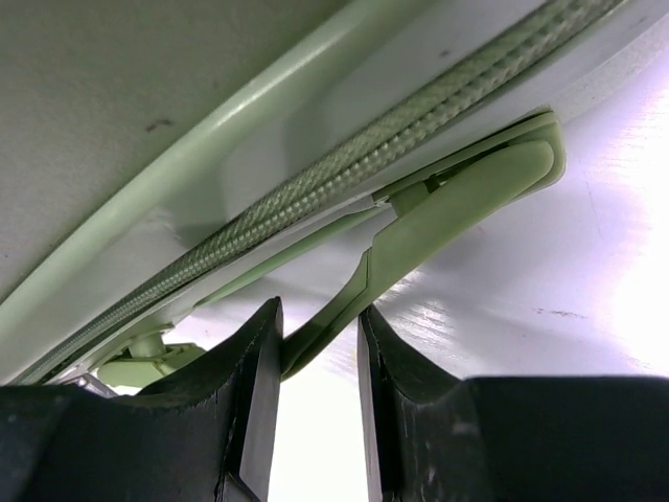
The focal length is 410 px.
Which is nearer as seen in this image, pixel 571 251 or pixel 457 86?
pixel 457 86

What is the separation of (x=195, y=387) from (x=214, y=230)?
1.58 inches

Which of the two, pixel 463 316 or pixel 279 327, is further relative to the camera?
pixel 463 316

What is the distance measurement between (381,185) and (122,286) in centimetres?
7.4

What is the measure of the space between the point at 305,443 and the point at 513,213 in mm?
166

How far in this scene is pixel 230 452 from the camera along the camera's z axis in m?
0.06

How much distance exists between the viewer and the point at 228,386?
0.249ft

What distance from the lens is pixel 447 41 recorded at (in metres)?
0.07

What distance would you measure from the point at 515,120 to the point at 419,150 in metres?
0.03

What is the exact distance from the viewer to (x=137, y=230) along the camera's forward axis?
9.2cm

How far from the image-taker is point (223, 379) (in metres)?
0.08

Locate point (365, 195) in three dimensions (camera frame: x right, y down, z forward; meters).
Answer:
(0.007, -0.015, 0.104)

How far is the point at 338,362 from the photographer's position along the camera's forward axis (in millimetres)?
213

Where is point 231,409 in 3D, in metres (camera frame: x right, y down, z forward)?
(-0.016, 0.024, 0.064)

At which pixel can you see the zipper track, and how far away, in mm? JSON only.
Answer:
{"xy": [314, 184], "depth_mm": 90}

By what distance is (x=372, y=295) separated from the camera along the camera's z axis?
0.12 meters

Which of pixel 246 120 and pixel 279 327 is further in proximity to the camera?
pixel 279 327

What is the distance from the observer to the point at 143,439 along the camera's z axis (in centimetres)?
4.3
